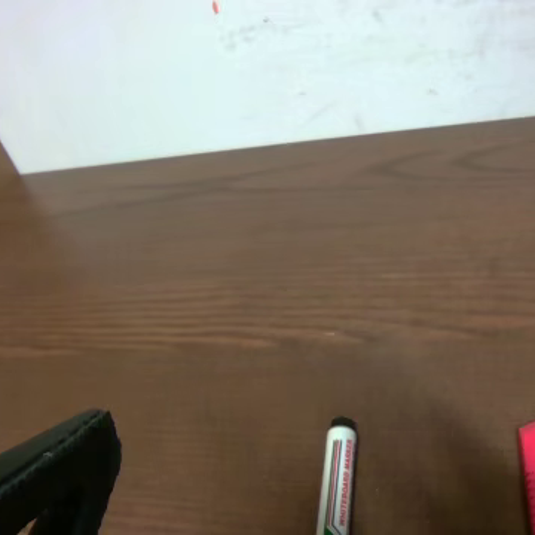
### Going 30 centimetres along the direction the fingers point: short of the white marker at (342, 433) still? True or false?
false

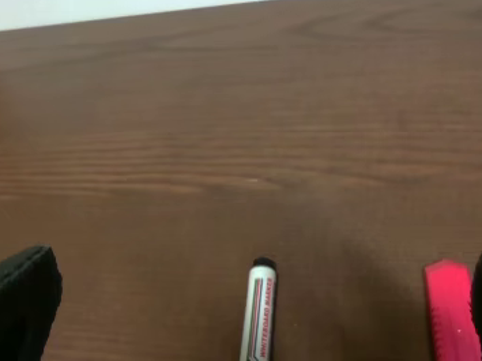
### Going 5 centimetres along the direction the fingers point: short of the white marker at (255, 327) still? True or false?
true

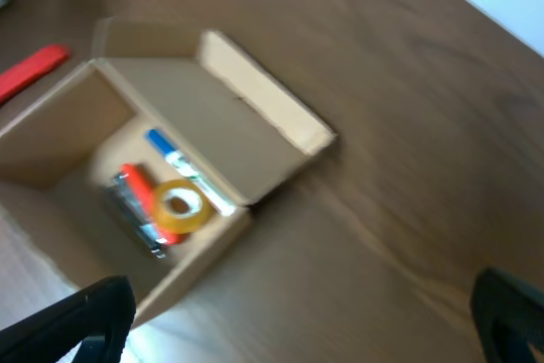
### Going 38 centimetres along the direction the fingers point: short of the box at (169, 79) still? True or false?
false

